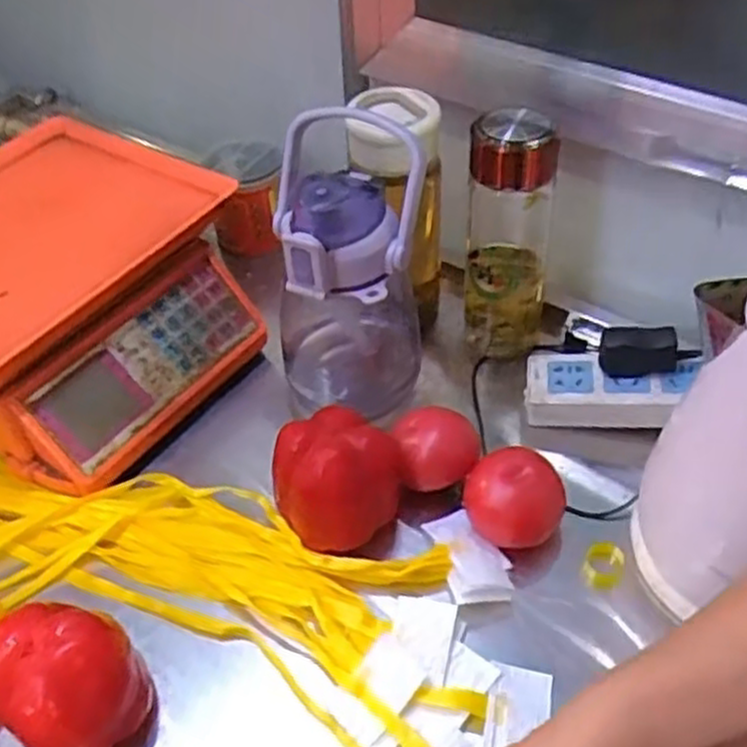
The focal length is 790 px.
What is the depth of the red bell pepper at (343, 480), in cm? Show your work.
Endpoints: (336, 406), (336, 553)
Physical size: about 10.2 cm
Apparent size = 553 - 406 = 147 px
Depth = focal length * physical size / apparent size = 790 * 10.2 / 147 = 54.8 cm
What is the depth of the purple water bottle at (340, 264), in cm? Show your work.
Endpoints: (352, 107), (344, 406)
Physical size: about 22.4 cm
Apparent size = sqrt((352 - 344)^2 + (406 - 107)^2) = 299 px
Depth = focal length * physical size / apparent size = 790 * 22.4 / 299 = 59.2 cm
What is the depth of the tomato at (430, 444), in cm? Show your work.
Endpoints: (392, 436), (479, 436)
Physical size: about 6.3 cm
Apparent size = 479 - 392 = 87 px
Depth = focal length * physical size / apparent size = 790 * 6.3 / 87 = 57.2 cm
